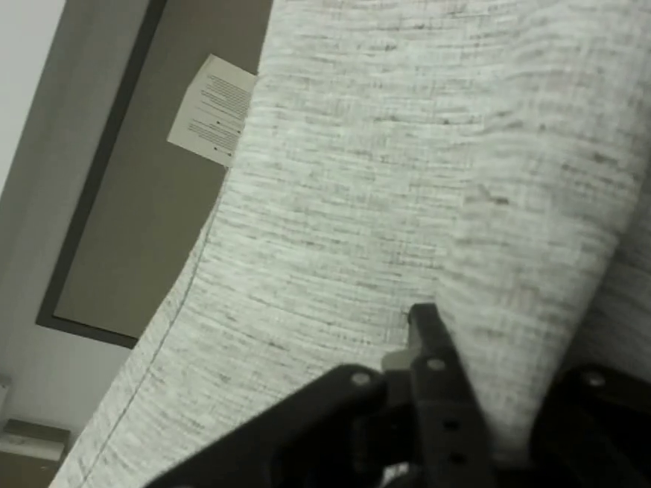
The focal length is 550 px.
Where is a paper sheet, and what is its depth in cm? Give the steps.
Location: (214, 106)
Opposite edges: (198, 154), (233, 65)
Apparent span = sqrt((233 - 198)**2 + (154 - 65)**2) = 96 px
True span ~ 28.4 cm
Distance from the camera = focal length * true span / apparent span = 550 * 28.4 / 96 = 162.7 cm
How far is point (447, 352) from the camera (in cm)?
12.2
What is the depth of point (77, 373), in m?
1.737
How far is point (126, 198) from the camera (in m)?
1.647
